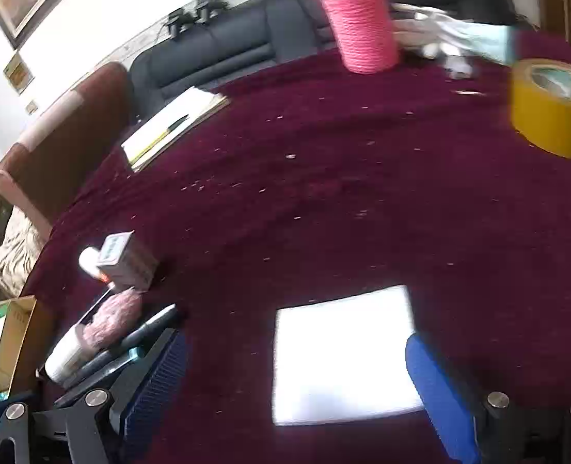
Input: Compare the depth of the surface at [465, 144] and the surface at [129, 74]; which is closer to the camera?
a: the surface at [465, 144]
b: the surface at [129, 74]
Output: a
Input: Is the surface at [397, 288] farther from the camera than the surface at [392, 48]?
a: Yes
b: No
Output: b
Input: How far into the scene is the surface at [137, 372], counting from the camera?
a: 11.6 inches
b: 6.1 inches
c: 3.2 inches
Output: c
